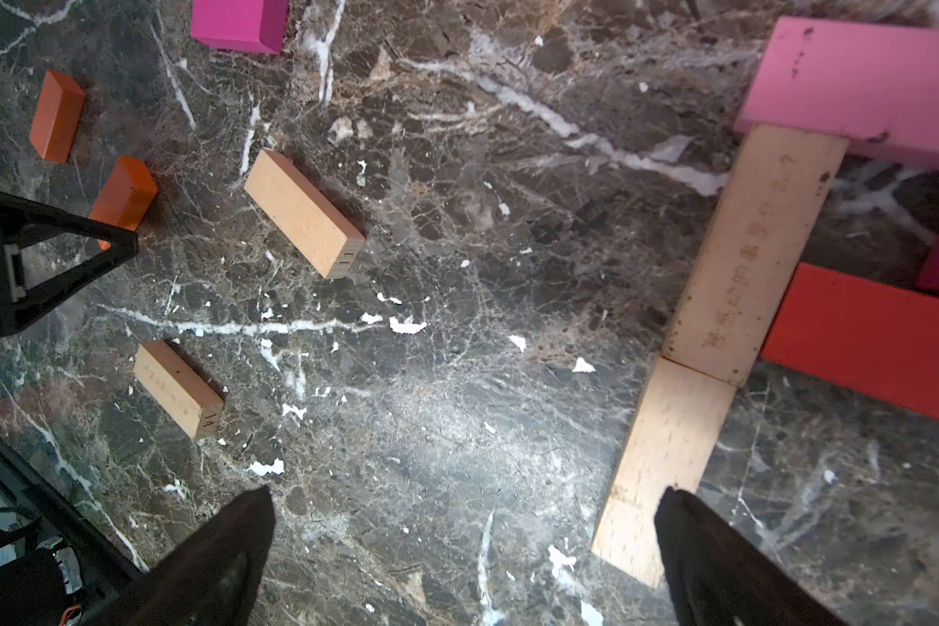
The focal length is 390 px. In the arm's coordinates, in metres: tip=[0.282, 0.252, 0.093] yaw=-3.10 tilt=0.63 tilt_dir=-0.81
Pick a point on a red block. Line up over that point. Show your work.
Red block: pixel (912, 327)
Going straight down, the gripper lands at: (544, 411)
Gap right in the image: about 0.107 m
Gap up in the image: about 0.041 m
Image right, in the arm's axes = (cos(yaw), sin(yaw)) = (cos(-3.10), sin(-3.10)) = (-0.999, -0.042)
Image up, in the arm's axes = (-sin(yaw), cos(yaw)) = (0.042, -0.999)
Move = gap right * image right + gap up * image up = 0.107 * (-0.999, -0.042) + 0.041 * (0.042, -0.999) = (-0.105, -0.045) m
Target = tip + move = (0.282, 0.252) + (-0.105, -0.045) = (0.177, 0.207) m
Distance to move = sqrt((-0.105)^2 + (-0.045)^2) = 0.114 m
Lined up already (within 0.02 m)? 0.114 >= 0.02, so no
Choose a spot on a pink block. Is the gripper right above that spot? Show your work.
Pink block: pixel (920, 93)
Going straight down, the gripper lands at: (544, 411)
Gap right in the image: about 0.106 m
Gap up in the image: about 0.100 m
Image right, in the arm's axes = (cos(yaw), sin(yaw)) = (cos(-3.10), sin(-3.10)) = (-0.999, -0.042)
Image up, in the arm's axes = (-sin(yaw), cos(yaw)) = (0.042, -0.999)
Move = gap right * image right + gap up * image up = 0.106 * (-0.999, -0.042) + 0.100 * (0.042, -0.999) = (-0.102, -0.104) m
Target = tip + move = (0.282, 0.252) + (-0.102, -0.104) = (0.180, 0.148) m
Distance to move = sqrt((-0.102)^2 + (-0.104)^2) = 0.146 m
Lined up (within 0.02 m)? 0.146 >= 0.02, so no
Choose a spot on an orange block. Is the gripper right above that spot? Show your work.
Orange block: pixel (62, 97)
Going straight down, the gripper lands at: (544, 411)
Gap right in the image: about -0.368 m
Gap up in the image: about 0.180 m
Image right, in the arm's axes = (cos(yaw), sin(yaw)) = (cos(-3.10), sin(-3.10)) = (-0.999, -0.042)
Image up, in the arm's axes = (-sin(yaw), cos(yaw)) = (0.042, -0.999)
Move = gap right * image right + gap up * image up = -0.368 * (-0.999, -0.042) + 0.180 * (0.042, -0.999) = (0.375, -0.164) m
Target = tip + move = (0.282, 0.252) + (0.375, -0.164) = (0.657, 0.088) m
Distance to move = sqrt(0.375^2 + (-0.164)^2) = 0.409 m
Lined up (within 0.02 m)? 0.409 >= 0.02, so no
